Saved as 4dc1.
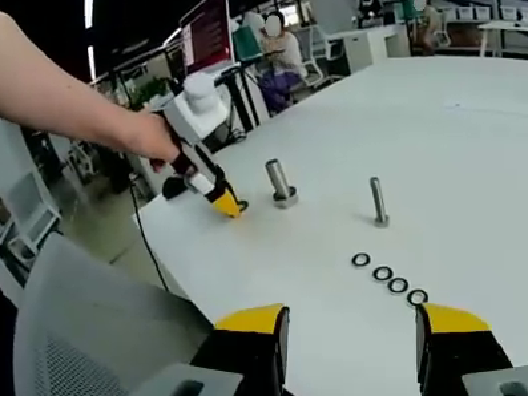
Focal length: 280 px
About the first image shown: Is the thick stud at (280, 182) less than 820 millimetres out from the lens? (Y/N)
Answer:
Y
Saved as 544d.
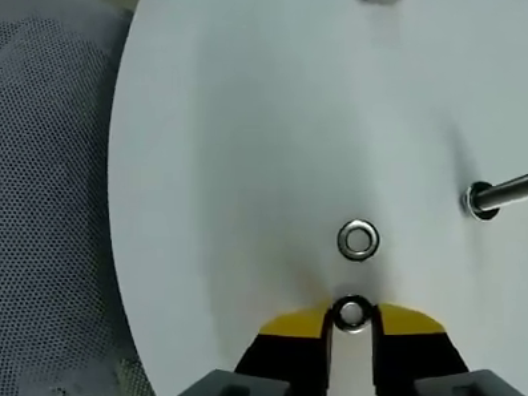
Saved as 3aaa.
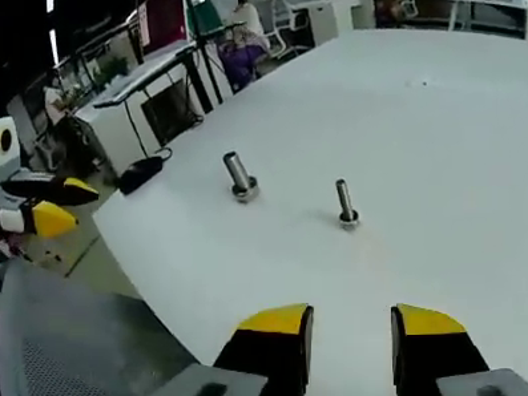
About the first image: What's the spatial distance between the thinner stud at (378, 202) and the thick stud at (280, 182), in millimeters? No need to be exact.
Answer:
Approx. 147 millimetres
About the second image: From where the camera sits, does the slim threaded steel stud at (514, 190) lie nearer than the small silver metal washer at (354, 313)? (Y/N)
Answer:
Y
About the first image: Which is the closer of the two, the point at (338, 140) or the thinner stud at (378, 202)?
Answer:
The thinner stud at (378, 202)
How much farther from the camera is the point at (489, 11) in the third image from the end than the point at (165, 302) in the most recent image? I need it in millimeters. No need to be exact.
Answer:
2373 millimetres
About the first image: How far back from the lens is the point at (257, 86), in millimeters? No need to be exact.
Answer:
Approx. 2508 millimetres
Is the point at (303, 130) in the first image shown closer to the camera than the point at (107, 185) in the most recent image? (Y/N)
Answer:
Y
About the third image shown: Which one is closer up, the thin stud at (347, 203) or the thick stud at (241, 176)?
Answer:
The thin stud
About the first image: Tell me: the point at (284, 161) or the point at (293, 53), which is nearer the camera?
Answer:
The point at (284, 161)
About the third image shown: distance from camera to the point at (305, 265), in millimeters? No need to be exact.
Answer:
Approx. 272 millimetres
